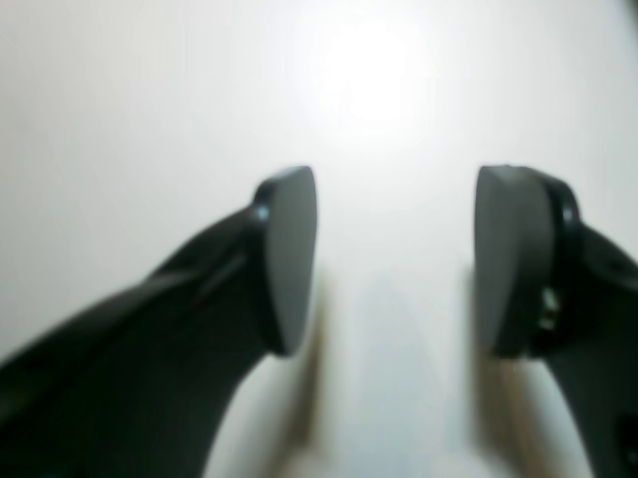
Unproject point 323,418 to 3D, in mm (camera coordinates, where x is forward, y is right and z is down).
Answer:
(134, 2, 51)

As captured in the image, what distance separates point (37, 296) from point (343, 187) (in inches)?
3.82

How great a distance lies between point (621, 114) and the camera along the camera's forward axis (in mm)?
134

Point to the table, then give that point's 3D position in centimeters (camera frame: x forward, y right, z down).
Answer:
(66, 43), at (16.9, -8.4, -6.7)

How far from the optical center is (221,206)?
5.94 inches

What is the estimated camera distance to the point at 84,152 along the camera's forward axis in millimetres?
160

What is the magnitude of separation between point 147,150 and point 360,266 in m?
0.079

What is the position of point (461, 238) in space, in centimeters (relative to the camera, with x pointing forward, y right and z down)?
(13.6, 4.4, 0.0)

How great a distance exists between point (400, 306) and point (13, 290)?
0.382 feet

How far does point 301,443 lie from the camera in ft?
0.439

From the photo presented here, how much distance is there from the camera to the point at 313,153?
0.150 metres

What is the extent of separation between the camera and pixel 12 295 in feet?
0.508

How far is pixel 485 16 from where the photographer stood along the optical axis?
0.149 metres

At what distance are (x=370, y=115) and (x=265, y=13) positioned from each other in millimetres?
53

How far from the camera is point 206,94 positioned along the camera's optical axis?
0.159 metres
